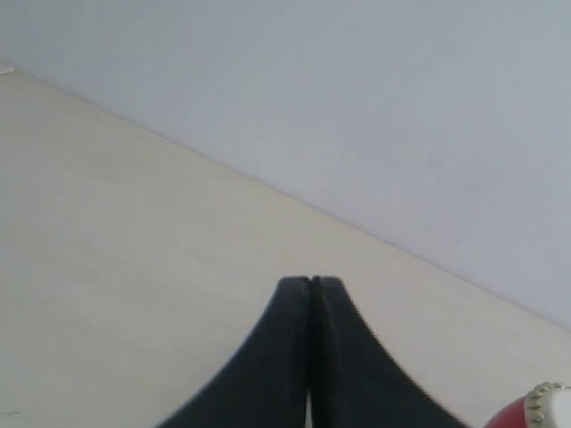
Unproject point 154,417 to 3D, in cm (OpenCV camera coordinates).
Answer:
(-8.0, 12.4, 35.2)

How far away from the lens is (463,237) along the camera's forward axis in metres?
0.662

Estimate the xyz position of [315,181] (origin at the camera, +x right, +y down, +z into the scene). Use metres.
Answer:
(0.037, -0.039, 0.661)

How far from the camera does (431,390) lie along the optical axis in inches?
19.07

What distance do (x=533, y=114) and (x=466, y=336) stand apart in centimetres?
24.8

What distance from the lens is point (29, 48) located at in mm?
638

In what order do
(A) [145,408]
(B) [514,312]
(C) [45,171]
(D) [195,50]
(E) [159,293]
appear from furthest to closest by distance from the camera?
(B) [514,312] > (D) [195,50] > (C) [45,171] > (E) [159,293] > (A) [145,408]

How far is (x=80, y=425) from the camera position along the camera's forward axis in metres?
0.328

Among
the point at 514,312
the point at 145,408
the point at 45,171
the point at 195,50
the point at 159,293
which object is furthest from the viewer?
the point at 514,312

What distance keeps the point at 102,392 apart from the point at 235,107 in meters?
0.366

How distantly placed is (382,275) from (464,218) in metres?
0.128

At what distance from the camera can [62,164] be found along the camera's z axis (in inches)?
21.22

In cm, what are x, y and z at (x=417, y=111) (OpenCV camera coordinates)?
(14.7, -11.4, 59.2)

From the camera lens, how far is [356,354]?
85 millimetres

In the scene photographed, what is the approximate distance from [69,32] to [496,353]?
1.919 feet

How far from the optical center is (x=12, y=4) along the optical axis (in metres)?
0.615

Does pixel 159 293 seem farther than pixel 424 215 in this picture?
No

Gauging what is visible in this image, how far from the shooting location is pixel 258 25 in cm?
57.5

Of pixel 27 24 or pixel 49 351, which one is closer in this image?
pixel 49 351

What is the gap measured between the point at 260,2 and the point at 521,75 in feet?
0.933

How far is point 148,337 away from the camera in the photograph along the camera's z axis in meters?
0.401

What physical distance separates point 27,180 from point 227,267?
0.629ft

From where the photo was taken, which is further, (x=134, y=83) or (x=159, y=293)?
(x=134, y=83)
